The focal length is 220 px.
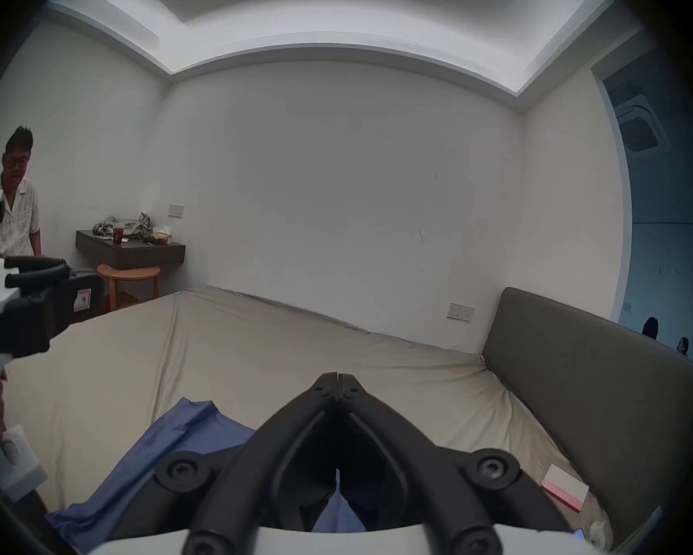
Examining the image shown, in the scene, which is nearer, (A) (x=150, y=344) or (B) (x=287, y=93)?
(A) (x=150, y=344)

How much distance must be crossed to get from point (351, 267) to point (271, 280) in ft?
1.706

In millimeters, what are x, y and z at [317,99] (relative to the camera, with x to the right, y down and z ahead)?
(-185, -1215, 1218)

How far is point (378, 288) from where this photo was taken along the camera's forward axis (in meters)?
1.348

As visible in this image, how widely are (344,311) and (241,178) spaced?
1127 mm

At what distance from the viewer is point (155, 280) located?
1.106m

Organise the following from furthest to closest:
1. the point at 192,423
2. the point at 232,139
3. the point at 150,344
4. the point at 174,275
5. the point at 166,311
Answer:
the point at 174,275, the point at 232,139, the point at 166,311, the point at 150,344, the point at 192,423

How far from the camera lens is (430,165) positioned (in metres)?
1.230

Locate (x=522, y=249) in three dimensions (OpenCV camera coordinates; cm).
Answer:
(114.2, -18.4, 116.4)

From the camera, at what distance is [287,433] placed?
0.205ft

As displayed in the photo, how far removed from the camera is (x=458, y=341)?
134.8cm

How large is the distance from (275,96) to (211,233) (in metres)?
1.108

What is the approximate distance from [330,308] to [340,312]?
0.066 m

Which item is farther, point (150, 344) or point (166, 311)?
point (166, 311)

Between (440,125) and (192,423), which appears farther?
(440,125)

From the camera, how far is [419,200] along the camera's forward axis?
1.264 m

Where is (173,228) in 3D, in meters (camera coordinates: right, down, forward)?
(-1.371, -0.397, 1.413)

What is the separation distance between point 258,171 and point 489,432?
181.7 cm

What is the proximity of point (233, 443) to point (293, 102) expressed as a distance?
71.53 inches

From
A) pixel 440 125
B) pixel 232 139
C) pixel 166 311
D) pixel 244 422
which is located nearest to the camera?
pixel 244 422

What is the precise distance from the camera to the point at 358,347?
1.107 meters

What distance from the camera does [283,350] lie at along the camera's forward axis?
2.919ft

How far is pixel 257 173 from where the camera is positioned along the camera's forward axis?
1313 mm
